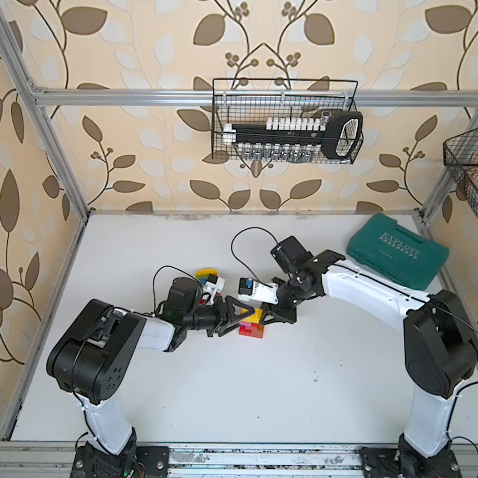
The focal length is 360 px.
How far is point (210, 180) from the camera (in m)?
1.168
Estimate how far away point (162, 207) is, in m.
1.254
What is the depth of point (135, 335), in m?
0.528
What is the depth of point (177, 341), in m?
0.740
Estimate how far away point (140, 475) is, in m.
0.740
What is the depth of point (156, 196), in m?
1.211
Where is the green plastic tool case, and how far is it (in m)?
(380, 244), 1.084 m
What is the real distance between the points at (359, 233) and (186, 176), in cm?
57.1
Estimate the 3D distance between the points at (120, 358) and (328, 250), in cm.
42.7
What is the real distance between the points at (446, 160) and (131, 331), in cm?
84.9
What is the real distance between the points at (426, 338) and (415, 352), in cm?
3.3
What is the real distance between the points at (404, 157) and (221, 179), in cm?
56.1
